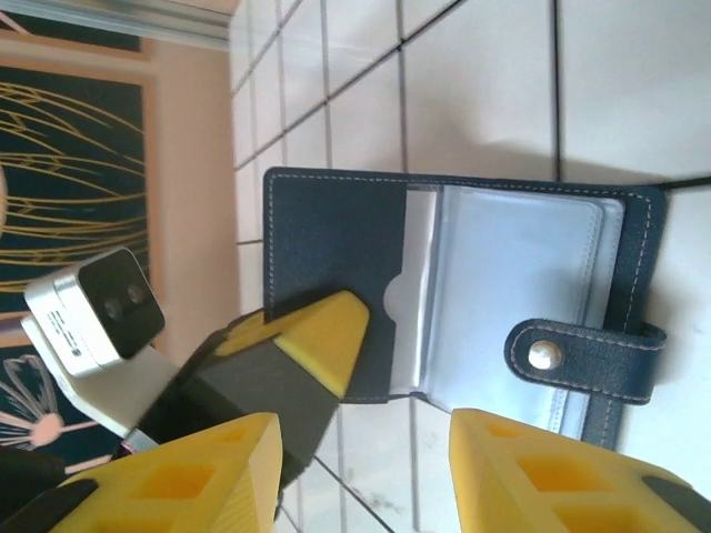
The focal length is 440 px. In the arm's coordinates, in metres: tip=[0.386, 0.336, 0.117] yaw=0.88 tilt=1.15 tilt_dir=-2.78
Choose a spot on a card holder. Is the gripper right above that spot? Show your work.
Card holder: pixel (339, 233)
Going straight down, the gripper lands at: (609, 382)
Gap right in the picture: about -0.079 m
Gap up in the picture: about 0.050 m
Picture right, in the arm's axes = (cos(yaw), sin(yaw)) = (cos(0.88), sin(0.88)) = (0.637, 0.771)
Picture up, in the arm's axes = (-sin(yaw), cos(yaw)) = (-0.771, 0.637)
Move = gap right * picture right + gap up * picture up = -0.079 * (0.637, 0.771) + 0.050 * (-0.771, 0.637) = (-0.089, -0.029) m
New position = tip + move = (0.386, 0.336) + (-0.089, -0.029) = (0.297, 0.307) m
Length of the move = sqrt((-0.089)^2 + (-0.029)^2) = 0.094 m
Lined up (within 0.02 m)? 0.094 >= 0.02, so no
